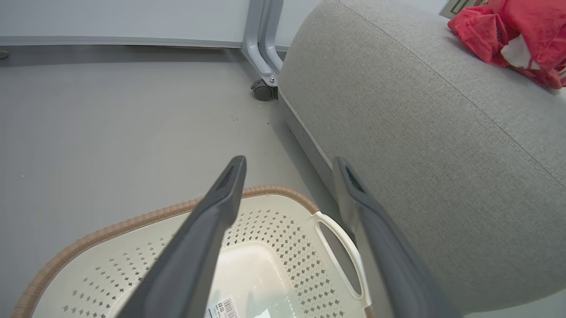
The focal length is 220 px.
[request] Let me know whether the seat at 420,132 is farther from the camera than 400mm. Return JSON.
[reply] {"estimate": false}
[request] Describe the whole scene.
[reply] Two dark gripper fingers point toward a white basket with a tan rim and small holes, which sits on a grey floor. To the right is a grey upholstered piece of furniture with a crumpled red cloth on it. In the background are a white panel and a grey metal leg with a black caster.
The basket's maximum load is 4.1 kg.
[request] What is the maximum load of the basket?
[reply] 4.1 kg
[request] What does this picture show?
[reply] A gripper is held above a white perforated basket on a grey floor, beside a grey upholstered piece of furniture with a red cloth on top.
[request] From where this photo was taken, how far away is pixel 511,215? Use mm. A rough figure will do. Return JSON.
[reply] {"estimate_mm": 210}
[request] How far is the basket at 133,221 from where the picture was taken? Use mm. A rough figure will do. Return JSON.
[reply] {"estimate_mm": 213}
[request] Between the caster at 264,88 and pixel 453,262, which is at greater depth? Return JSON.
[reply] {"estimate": "caster at 264,88"}
